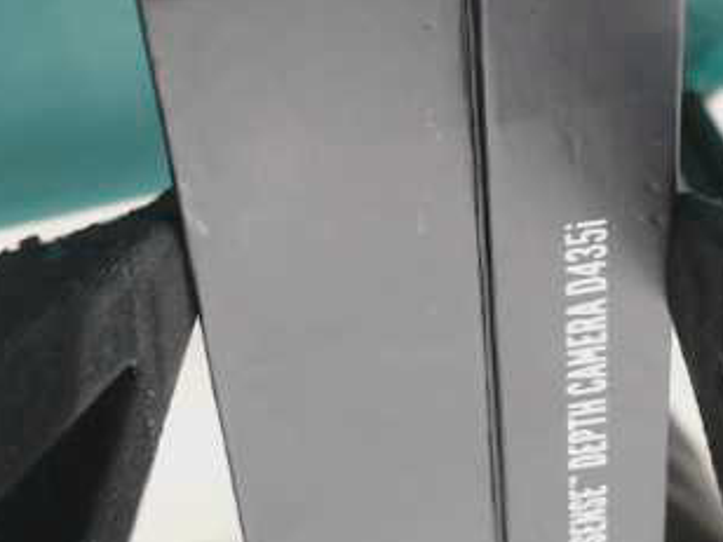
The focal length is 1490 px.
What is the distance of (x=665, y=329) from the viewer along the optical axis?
0.163 m

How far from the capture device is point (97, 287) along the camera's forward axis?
0.433 feet

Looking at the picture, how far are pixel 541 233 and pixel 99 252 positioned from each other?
4.5 centimetres

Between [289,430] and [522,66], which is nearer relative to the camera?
[522,66]

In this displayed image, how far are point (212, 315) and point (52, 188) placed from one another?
39.1cm

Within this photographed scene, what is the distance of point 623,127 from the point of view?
148 mm

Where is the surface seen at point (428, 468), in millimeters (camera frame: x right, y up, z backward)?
(8, -22, -172)

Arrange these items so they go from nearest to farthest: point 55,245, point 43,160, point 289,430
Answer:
point 55,245
point 289,430
point 43,160

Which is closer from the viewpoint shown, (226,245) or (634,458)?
(226,245)

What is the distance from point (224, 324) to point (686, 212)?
50mm

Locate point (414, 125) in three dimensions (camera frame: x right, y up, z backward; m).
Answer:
(0.005, 0.014, -0.146)

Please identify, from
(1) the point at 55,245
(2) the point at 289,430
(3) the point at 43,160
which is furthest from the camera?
(3) the point at 43,160

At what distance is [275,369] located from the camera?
0.535ft

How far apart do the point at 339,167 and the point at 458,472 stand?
0.044 metres

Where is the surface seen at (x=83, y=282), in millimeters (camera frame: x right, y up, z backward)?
(-24, -1, -131)

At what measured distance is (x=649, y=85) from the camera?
14.5cm

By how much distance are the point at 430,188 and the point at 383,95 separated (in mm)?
12

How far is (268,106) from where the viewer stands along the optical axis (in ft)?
0.470

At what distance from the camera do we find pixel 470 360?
16.4 centimetres

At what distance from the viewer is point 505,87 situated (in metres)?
0.144

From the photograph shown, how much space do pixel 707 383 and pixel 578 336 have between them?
19 millimetres

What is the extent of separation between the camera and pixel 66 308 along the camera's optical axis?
0.125 meters
